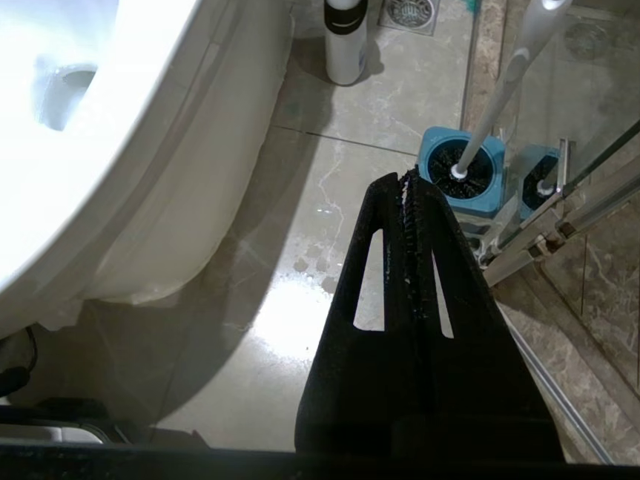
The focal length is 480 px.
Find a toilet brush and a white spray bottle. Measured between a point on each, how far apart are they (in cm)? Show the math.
Toilet brush: pixel (517, 56), depth ≈ 36.9 cm
White spray bottle: pixel (344, 13), depth ≈ 64.5 cm
Gap in the image plane ≈ 20.2 cm
Depth gap = 64.5 − 36.9 = 27.6 cm
Distance = √(gap in the image plane² + depth gap²) = √(20.2² + 27.6²) = 34.2 cm
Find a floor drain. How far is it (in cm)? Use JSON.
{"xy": [413, 7], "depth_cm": 86.3}
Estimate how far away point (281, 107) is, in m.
0.78
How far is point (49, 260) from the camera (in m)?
0.30
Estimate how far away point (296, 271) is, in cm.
69.9
